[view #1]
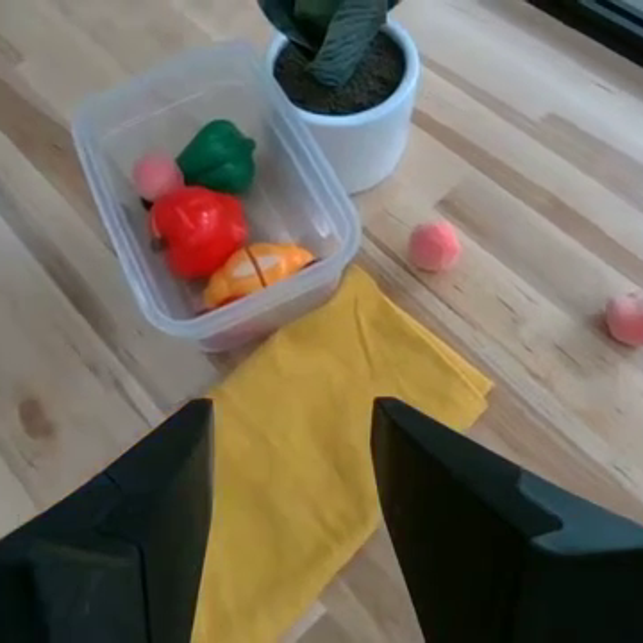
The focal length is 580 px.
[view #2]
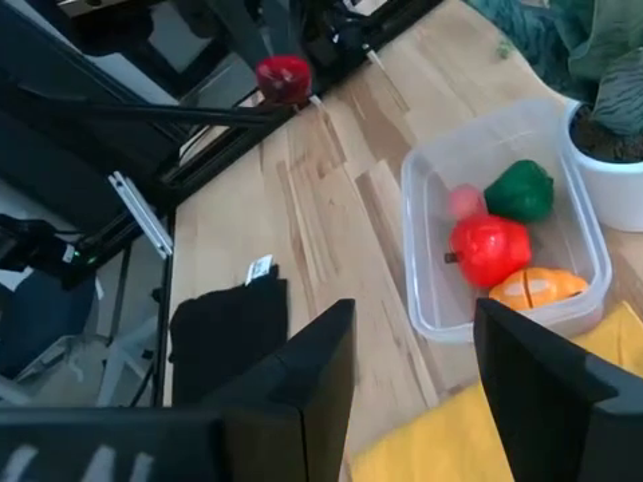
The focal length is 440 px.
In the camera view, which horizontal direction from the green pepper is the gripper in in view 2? left
